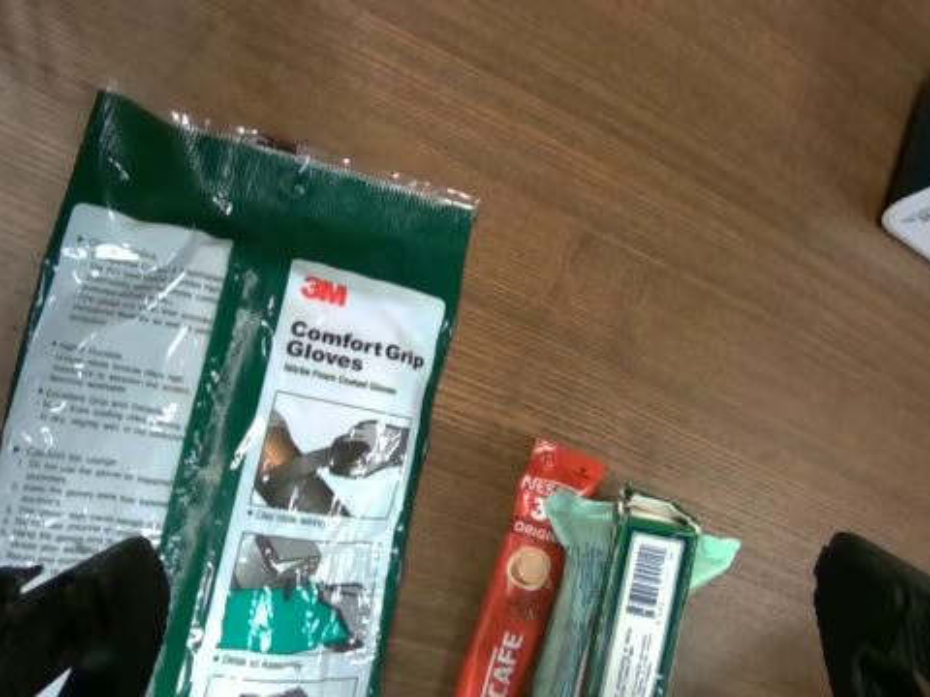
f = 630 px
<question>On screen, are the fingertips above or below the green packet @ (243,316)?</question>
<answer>Below.</answer>
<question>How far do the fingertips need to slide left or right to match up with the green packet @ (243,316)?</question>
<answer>Left: 86 mm.</answer>
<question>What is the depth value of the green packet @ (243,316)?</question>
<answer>215 mm.</answer>
